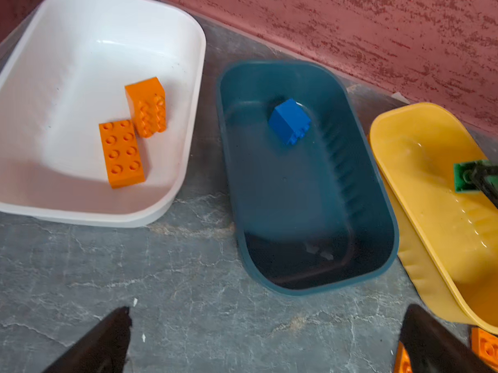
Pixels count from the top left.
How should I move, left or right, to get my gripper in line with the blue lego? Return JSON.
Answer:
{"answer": "right"}
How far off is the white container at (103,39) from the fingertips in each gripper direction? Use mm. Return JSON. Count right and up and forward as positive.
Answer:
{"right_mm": -199, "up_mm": 64, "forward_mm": 316}
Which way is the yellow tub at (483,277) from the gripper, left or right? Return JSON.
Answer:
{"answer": "right"}
